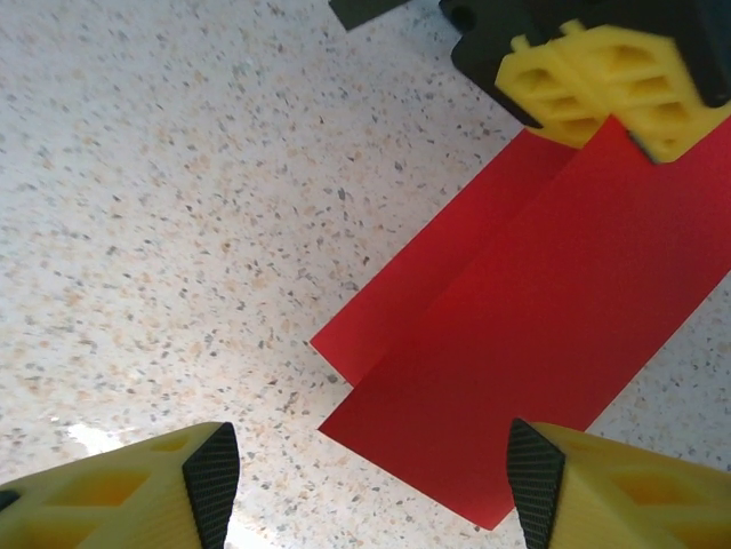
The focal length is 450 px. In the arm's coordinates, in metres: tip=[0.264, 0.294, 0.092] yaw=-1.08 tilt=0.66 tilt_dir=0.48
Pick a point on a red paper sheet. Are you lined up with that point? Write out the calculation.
Red paper sheet: pixel (575, 294)
Going straight down, the gripper lands at: (373, 432)
Offset right in the picture ≈ 0.056 m
Offset up in the picture ≈ 0.036 m
Picture right, in the arm's axes = (cos(yaw), sin(yaw)) = (cos(-1.08), sin(-1.08)) = (0.471, -0.882)
Picture up, in the arm's axes = (-sin(yaw), cos(yaw)) = (0.882, 0.471)
Move = offset right × picture right + offset up × picture up = 0.056 × (0.471, -0.882) + 0.036 × (0.882, 0.471) = (0.058, -0.032) m
New position = tip + move = (0.264, 0.294) + (0.058, -0.032) = (0.322, 0.262) m
Length of the move = √(0.058² + (-0.032)²) = 0.066 m
Lined up (within 0.02 m)? 0.066 ≥ 0.02, so no
